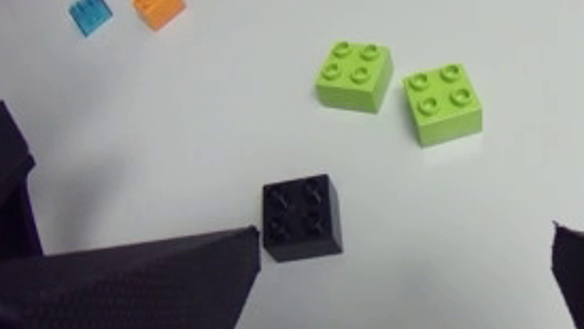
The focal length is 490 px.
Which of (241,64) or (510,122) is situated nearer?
(510,122)

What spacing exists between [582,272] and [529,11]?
0.219m

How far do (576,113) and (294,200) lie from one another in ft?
0.475

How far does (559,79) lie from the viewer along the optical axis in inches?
8.80

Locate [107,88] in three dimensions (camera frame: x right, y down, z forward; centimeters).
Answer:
(-13.9, -5.2, 33.8)

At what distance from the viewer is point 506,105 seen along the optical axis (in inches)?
8.91

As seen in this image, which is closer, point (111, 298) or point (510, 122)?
point (111, 298)

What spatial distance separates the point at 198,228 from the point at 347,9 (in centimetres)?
16.6

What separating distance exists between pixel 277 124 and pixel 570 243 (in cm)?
19.1

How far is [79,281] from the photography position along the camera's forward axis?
2.34 inches

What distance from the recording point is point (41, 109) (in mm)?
355

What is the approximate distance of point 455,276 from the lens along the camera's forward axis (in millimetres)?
191

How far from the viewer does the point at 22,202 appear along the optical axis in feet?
0.537

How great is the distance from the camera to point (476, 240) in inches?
7.72

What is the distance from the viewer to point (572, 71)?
22.3 centimetres

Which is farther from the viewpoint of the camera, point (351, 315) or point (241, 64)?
point (241, 64)

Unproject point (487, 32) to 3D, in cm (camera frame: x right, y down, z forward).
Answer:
(11.1, -7.6, 25.5)
